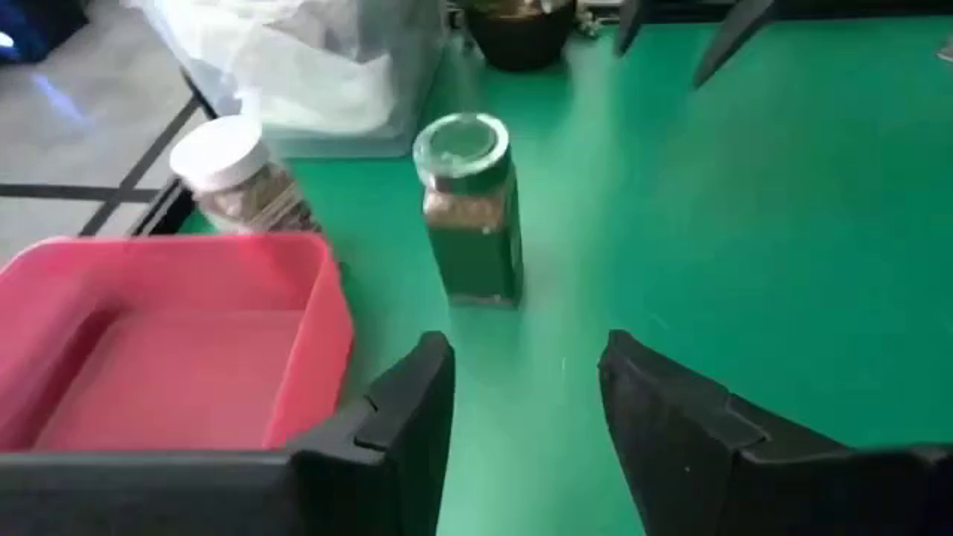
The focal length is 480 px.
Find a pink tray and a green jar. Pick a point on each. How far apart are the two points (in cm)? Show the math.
Pink tray: pixel (164, 350), depth ≈ 29.8 cm
Green jar: pixel (469, 231), depth ≈ 23.3 cm
Difference in the image plane ≈ 20.4 cm
Depth difference = 29.8 - 23.3 = 6.5 cm
Distance = √(difference in the image plane² + depth difference²) = √(20.4² + 6.5²) = 21.4 cm
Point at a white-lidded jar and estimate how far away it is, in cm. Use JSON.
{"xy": [231, 176], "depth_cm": 23.2}
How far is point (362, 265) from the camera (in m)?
0.325
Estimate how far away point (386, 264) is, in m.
0.324
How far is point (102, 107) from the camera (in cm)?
208.5
